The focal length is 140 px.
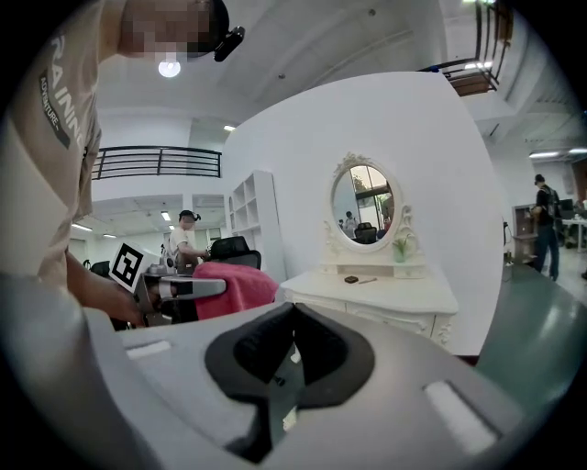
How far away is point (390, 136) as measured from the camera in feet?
2.375

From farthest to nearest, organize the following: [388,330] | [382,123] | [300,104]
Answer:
[300,104] > [382,123] > [388,330]

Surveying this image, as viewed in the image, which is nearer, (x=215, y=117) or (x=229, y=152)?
(x=229, y=152)

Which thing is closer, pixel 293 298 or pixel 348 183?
pixel 293 298

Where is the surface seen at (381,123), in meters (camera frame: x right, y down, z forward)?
(0.609, -0.778, 0.744)

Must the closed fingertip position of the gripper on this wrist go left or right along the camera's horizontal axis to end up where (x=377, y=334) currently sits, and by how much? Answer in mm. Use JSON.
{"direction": "right", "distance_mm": 55}

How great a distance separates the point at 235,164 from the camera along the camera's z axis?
2527 millimetres

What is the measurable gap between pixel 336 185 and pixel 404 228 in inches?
23.90

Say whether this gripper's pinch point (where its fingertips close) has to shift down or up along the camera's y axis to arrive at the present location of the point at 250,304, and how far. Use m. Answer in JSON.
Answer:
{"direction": "down", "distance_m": 0.083}

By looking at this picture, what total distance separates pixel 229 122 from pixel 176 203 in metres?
3.094

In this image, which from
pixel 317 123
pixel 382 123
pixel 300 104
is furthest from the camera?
pixel 300 104

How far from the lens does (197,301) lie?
0.590 ft

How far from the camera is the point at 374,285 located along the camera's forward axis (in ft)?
2.235

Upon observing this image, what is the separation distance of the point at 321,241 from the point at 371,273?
52.7cm

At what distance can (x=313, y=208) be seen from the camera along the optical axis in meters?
1.277

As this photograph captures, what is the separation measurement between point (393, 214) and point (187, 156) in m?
4.272

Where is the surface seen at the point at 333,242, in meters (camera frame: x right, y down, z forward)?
(0.309, 0.092, 1.119)

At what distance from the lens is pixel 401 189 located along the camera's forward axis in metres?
0.742

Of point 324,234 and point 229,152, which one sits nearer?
point 324,234

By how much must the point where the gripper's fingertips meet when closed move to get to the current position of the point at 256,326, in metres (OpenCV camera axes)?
(-0.017, 0.003, -0.035)

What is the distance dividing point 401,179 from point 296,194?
95.5cm

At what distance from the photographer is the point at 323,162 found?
113.7 centimetres

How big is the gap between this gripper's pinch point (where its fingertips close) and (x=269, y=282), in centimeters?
17.8

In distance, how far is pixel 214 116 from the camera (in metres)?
3.125

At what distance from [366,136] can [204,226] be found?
4.776 meters

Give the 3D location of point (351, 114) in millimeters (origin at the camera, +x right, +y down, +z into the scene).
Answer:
(453, -957, 877)

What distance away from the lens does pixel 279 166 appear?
5.155 ft
